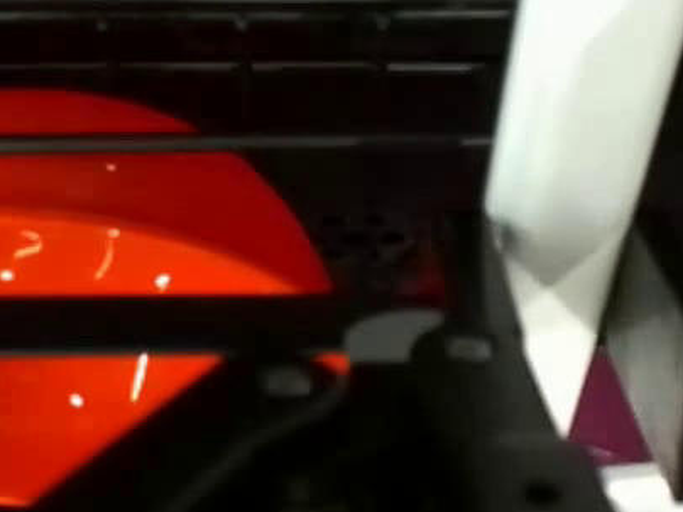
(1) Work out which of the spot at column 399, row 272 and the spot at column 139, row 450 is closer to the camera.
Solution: the spot at column 139, row 450
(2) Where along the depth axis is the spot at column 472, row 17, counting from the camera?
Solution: approximately 24.9 centimeters
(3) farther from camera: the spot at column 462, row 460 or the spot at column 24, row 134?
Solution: the spot at column 24, row 134
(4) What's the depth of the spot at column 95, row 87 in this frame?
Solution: approximately 26.5 centimeters
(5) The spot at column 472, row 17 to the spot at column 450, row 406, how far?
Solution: approximately 14.8 centimeters
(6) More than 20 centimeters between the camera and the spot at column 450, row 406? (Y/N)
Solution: N
